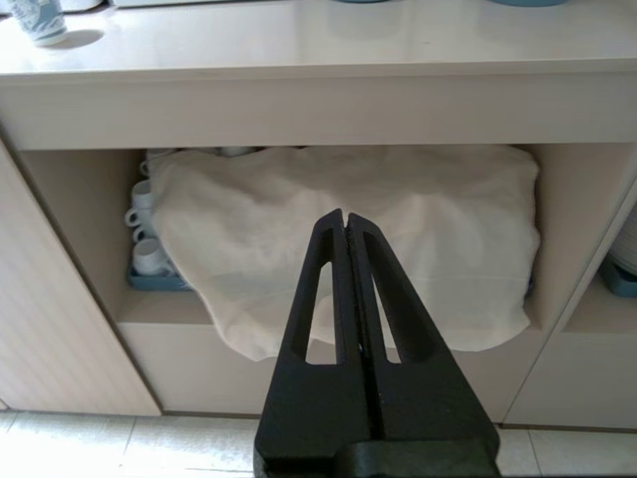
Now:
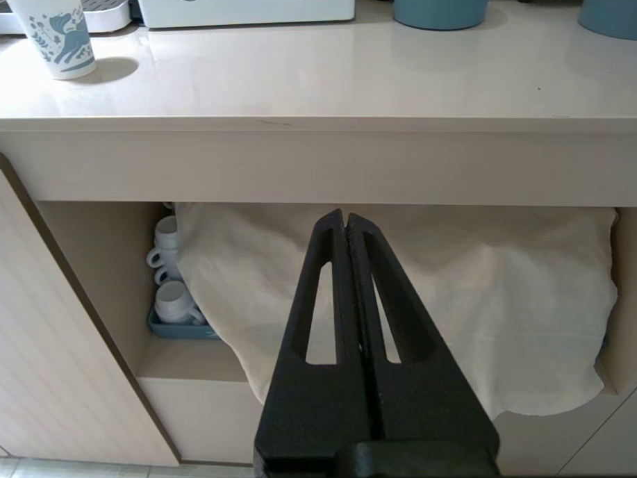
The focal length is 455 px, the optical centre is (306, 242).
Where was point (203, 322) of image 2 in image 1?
[175, 273]
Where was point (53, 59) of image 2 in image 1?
[30, 27]
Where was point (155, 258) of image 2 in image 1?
[132, 217]
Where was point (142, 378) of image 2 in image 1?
[121, 324]
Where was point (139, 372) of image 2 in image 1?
[118, 317]
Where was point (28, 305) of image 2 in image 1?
[17, 250]
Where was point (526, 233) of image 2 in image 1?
[455, 185]
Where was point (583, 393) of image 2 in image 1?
[510, 329]
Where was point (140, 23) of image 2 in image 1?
[110, 3]
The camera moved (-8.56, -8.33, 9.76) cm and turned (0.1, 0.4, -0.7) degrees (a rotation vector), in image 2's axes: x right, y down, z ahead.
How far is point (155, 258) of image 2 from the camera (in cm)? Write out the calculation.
Same point in image 1: (132, 217)
Lens distortion: small
Without the rotation = (132, 217) rotated by (-0.1, -0.4, 0.7) degrees = (129, 216)
Parallax in y = 216 - 258 = -42 px
Pixels from centre = 216 - 242 = -26 px
Depth = (focal length · move down - pixels from centre · move ahead) / parallax = (455 · (-8.33) - (-26) · 9.76) / (-42) = (-3790.15 - (-253.76)) / (-42) = -3536.39 / (-42) = 84.2 cm
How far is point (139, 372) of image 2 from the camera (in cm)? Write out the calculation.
Same point in image 1: (118, 317)
Lens distortion: small
Without the rotation = (118, 317) rotated by (-0.1, -0.4, 0.7) degrees = (113, 316)
Parallax in y = 316 - 372 = -56 px
Pixels from centre = 316 - 242 = 74 px
Depth = (focal length · move down - pixels from centre · move ahead) / parallax = (455 · (-8.33) - 74 · 9.76) / (-56) = (-3790.15 - 722.24) / (-56) = -4512.39 / (-56) = 80.6 cm
